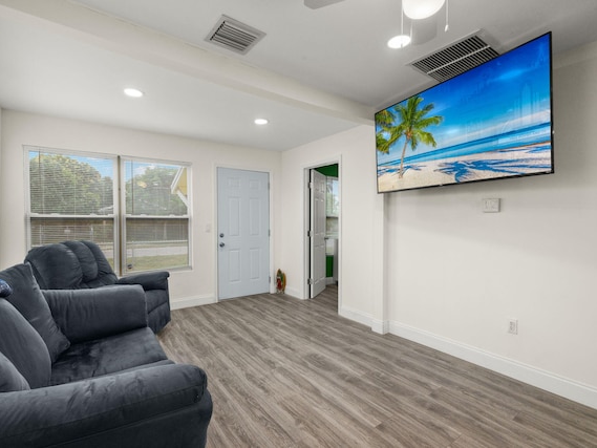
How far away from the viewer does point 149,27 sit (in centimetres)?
182

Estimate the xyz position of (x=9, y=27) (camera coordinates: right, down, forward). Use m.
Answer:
(-1.80, -1.22, 1.73)

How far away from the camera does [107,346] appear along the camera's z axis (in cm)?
169

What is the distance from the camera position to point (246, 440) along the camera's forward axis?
1.65 m

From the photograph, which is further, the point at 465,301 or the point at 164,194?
the point at 164,194

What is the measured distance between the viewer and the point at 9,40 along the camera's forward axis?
1.84m

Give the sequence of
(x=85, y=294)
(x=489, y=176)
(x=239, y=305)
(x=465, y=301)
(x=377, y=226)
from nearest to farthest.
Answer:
(x=85, y=294)
(x=489, y=176)
(x=465, y=301)
(x=377, y=226)
(x=239, y=305)

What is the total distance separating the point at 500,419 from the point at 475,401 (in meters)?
0.18

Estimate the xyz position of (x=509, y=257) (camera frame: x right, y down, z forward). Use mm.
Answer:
(1690, 271, 2457)

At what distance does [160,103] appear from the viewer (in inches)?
113

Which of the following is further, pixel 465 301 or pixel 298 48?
pixel 465 301

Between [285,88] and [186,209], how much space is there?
2448 millimetres

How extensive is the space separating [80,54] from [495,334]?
3890 mm

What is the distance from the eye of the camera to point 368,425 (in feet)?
5.93

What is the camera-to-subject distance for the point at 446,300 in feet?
9.41

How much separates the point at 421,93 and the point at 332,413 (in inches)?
103

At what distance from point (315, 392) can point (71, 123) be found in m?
3.84

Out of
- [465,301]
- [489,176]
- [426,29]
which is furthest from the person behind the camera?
[465,301]

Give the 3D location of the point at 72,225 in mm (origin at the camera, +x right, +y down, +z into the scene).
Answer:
(-2693, 13, 3351)

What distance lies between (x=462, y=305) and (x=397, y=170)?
4.54 ft

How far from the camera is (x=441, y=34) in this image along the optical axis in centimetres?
200

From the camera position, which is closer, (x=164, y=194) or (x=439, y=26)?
(x=439, y=26)

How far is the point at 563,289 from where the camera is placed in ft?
7.24
